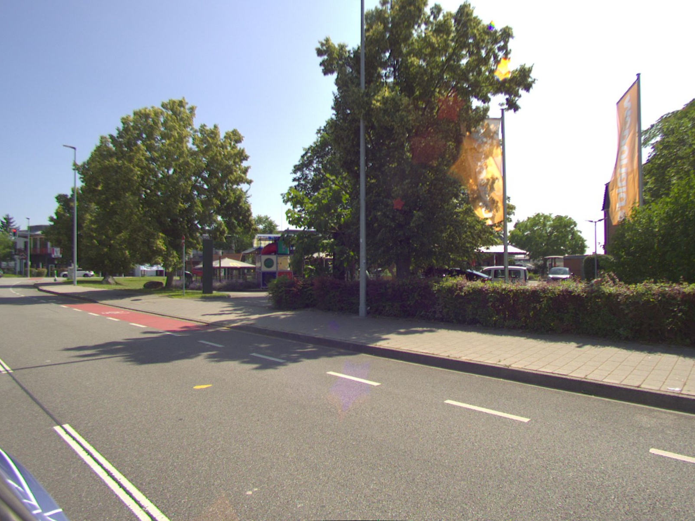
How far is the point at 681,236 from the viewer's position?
325 inches

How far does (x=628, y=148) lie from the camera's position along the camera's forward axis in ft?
36.8

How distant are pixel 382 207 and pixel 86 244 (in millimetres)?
32437

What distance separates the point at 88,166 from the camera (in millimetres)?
23125

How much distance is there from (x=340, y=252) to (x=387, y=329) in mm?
5539

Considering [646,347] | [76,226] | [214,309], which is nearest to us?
[646,347]

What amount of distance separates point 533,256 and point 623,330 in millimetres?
73621

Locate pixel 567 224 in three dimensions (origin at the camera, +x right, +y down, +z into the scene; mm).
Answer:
(38419, -6074, 74377)

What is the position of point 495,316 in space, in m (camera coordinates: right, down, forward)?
(3.23, 1.18, 9.31)

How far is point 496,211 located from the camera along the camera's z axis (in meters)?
13.5

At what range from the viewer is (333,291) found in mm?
12701

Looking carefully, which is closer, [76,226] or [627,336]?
[627,336]

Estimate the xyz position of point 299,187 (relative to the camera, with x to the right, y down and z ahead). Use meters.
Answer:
(-2.58, -3.88, 23.73)

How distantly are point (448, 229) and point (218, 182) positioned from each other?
17879 mm

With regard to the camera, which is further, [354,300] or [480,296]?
[354,300]

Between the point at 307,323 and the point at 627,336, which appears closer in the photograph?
the point at 627,336

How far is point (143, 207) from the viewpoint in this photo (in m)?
24.3

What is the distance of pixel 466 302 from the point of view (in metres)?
9.81

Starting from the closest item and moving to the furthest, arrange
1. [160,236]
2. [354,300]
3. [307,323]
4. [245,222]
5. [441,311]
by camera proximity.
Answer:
[441,311]
[307,323]
[354,300]
[160,236]
[245,222]

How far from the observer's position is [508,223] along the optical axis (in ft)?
42.1

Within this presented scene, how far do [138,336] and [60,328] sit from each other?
269 cm

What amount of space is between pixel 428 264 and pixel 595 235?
24.4 metres

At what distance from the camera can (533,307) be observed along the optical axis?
878 centimetres
